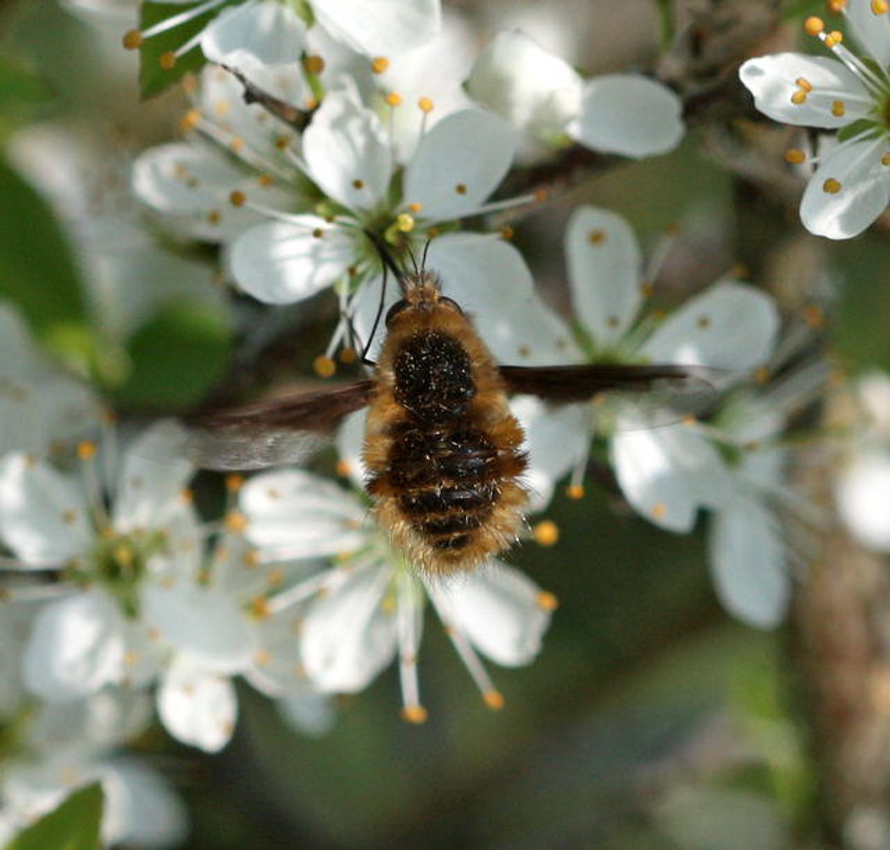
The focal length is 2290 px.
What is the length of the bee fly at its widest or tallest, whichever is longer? 2.2 centimetres
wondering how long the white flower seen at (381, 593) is 1.6 centimetres
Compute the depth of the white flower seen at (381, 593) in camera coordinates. 11.6 centimetres
